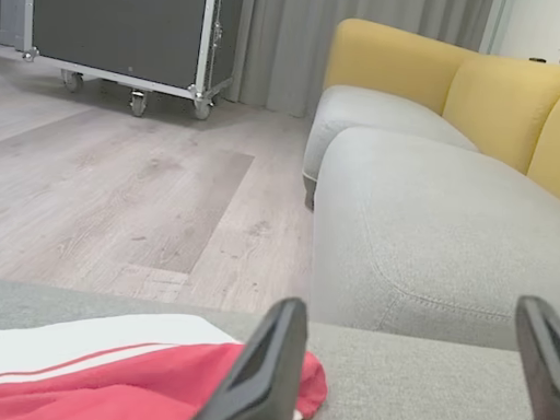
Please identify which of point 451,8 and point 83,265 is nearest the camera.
point 83,265
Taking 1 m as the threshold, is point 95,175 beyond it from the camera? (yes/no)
yes
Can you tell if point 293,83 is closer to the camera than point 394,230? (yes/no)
no
